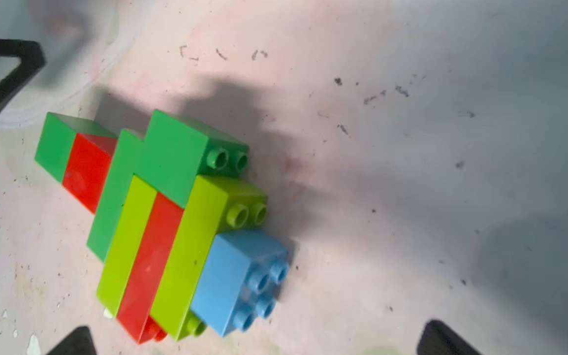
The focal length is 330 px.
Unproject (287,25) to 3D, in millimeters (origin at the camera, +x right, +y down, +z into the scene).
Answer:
(1, -71, 160)

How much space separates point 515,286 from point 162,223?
131mm

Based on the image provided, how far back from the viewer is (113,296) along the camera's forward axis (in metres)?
0.157

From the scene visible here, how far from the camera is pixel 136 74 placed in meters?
0.211

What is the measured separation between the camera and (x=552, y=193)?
115 mm

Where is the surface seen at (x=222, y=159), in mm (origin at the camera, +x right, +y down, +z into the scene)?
(-28, -8, 145)

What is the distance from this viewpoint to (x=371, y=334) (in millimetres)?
138

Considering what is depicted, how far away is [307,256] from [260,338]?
44 millimetres

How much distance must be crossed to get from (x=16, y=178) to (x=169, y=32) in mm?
210

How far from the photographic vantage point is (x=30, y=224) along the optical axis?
0.266 m

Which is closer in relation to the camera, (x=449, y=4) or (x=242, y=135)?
(x=449, y=4)

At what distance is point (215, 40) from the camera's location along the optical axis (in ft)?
0.594

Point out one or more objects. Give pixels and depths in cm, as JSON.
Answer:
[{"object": "light-blue tip brick", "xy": [241, 281], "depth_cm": 12.5}]

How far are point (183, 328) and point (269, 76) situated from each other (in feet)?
0.371

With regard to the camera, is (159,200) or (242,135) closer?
(159,200)

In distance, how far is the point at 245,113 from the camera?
16.9cm

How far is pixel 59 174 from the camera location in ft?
0.627

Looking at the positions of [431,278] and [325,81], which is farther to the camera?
[325,81]
